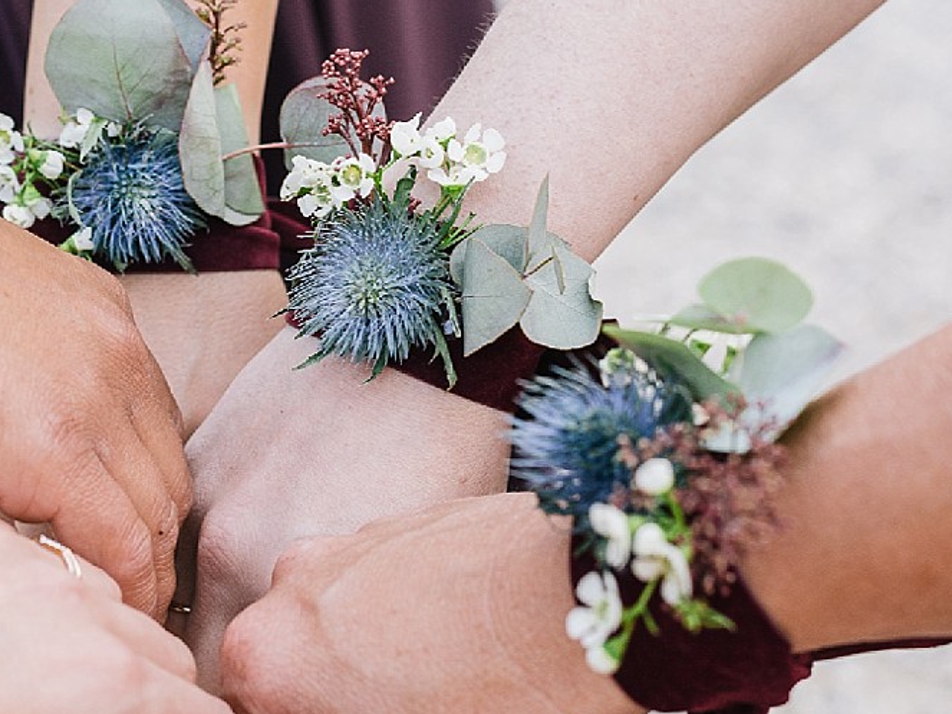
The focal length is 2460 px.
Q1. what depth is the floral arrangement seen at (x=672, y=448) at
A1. 26.8 inches

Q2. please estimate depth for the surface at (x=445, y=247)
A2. 31.5 inches

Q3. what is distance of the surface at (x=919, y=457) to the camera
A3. 26.1 inches

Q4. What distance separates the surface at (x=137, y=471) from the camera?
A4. 31.9 inches

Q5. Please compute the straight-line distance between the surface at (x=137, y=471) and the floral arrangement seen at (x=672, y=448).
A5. 7.9 inches

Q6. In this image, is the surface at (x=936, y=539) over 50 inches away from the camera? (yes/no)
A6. no

